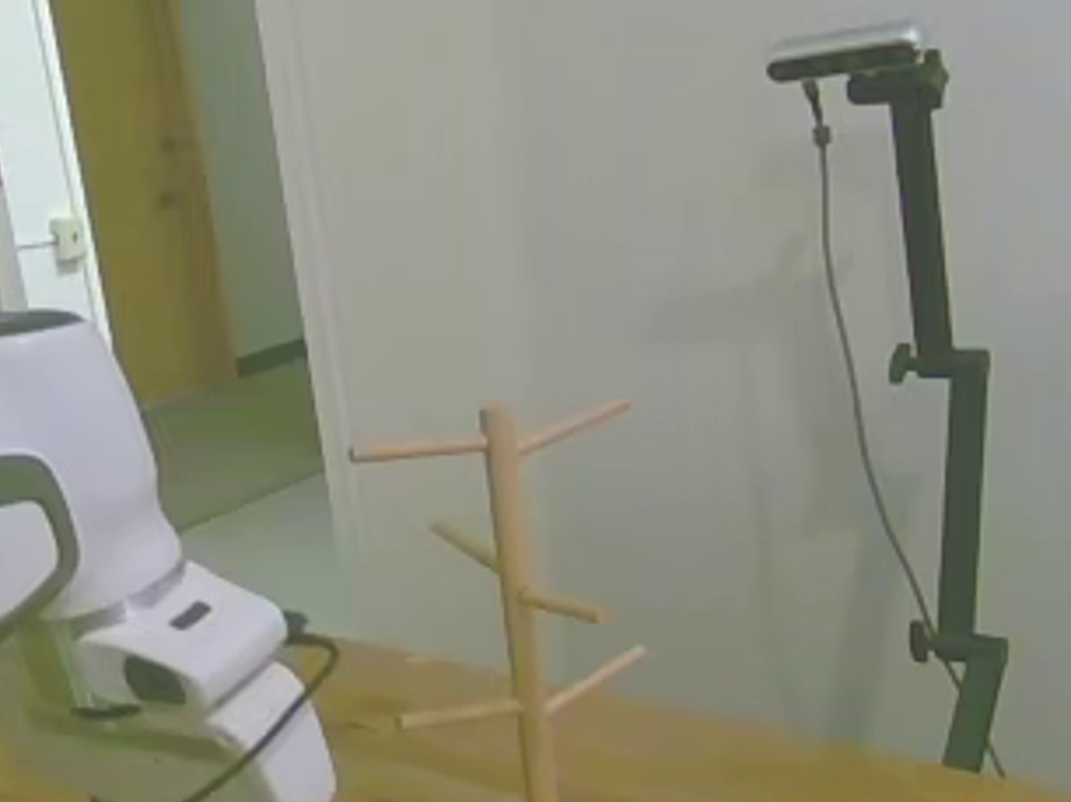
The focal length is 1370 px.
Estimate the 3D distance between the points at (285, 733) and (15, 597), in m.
0.139
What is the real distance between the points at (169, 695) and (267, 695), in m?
0.044
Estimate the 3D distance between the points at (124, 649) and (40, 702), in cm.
11.5
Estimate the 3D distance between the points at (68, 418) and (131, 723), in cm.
16.3
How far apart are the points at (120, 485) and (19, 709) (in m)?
0.171
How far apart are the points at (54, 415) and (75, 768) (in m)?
0.213
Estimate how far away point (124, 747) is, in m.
0.669
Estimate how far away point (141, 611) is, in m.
0.621
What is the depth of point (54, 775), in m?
0.716
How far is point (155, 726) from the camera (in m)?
0.652
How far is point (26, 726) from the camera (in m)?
0.711
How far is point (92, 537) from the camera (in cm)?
60.4
